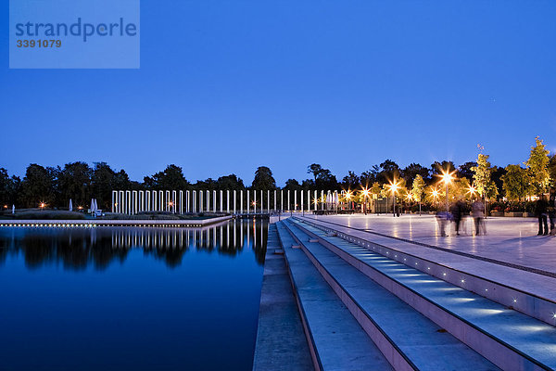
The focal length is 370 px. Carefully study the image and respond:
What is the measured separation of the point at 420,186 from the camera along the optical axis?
2093 inches

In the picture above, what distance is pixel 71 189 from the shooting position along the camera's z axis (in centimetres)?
7394

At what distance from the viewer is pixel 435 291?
15.3 ft

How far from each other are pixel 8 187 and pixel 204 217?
53.1 m

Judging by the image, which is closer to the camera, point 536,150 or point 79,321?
point 79,321

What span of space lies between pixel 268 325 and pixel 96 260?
38.1 feet

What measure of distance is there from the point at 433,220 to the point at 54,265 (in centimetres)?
2281

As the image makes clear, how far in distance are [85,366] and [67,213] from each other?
42.6 metres

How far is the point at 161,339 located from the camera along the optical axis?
6.32m

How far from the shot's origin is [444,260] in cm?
611

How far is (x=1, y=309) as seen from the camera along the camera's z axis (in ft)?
26.8

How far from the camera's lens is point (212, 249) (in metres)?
19.2

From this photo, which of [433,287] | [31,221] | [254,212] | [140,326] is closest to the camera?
[433,287]

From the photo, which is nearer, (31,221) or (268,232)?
(268,232)

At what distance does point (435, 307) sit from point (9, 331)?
7.29m

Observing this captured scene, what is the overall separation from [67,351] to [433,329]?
5537mm

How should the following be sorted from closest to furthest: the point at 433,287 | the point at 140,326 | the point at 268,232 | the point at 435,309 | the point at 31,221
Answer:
the point at 435,309 < the point at 433,287 < the point at 140,326 < the point at 268,232 < the point at 31,221

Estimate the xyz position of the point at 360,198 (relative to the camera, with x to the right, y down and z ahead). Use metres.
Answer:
(14.04, 2.30, 62.69)

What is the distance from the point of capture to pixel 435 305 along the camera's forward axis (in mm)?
4102

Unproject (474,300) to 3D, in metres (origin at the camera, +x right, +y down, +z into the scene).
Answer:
(2.27, 1.32, 4.22)

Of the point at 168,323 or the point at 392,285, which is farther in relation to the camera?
the point at 168,323

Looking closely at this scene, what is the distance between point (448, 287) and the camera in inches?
193

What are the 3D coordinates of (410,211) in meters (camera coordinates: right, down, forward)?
(18.95, 3.66, 52.56)
